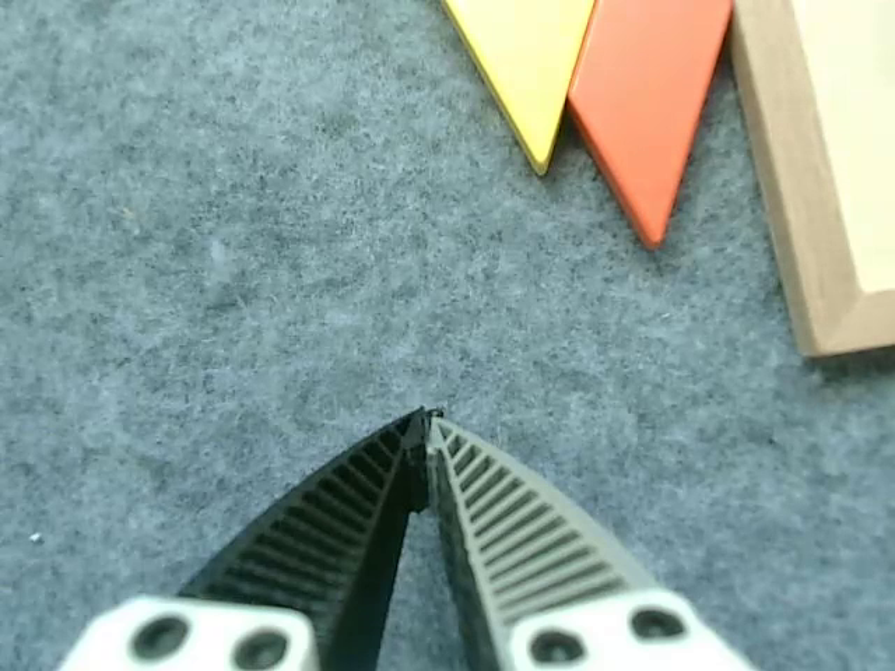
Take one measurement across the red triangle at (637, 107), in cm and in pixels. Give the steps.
Physical span ≈ 2.5 cm
Opposite edges: (570, 87), (696, 125)
Apparent span = √((696 − 570)² + (125 − 87)²) = 132 px
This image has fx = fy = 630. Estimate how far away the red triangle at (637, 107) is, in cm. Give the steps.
Distance from the camera = focal length × physical span / apparent span = 630 × 2.5 / 132 = 11.9 cm
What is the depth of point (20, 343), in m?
0.148
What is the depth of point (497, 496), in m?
0.100
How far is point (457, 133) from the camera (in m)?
0.136
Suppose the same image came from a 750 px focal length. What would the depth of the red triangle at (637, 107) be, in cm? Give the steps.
Distance from the camera = focal length × physical span / apparent span = 750 × 2.5 / 132 = 14.2 cm
